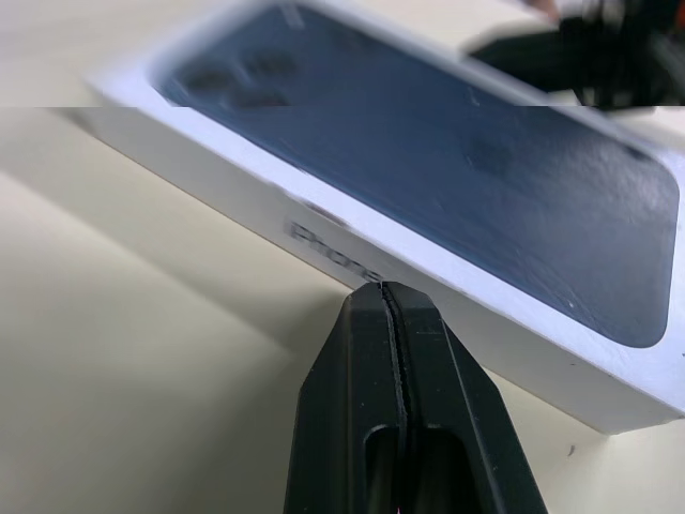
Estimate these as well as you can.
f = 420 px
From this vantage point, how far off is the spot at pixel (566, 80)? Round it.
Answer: roughly 7 inches
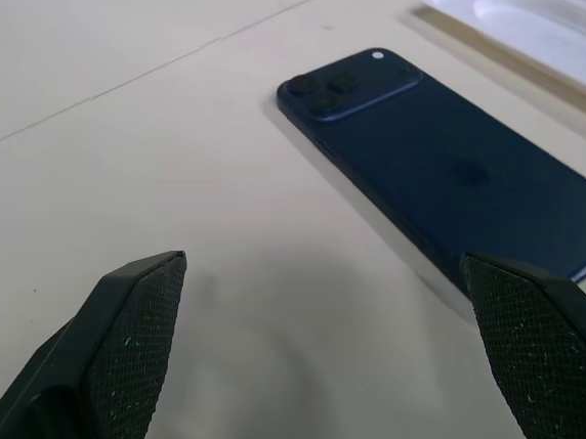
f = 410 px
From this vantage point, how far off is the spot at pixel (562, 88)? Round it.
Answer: roughly 8 inches
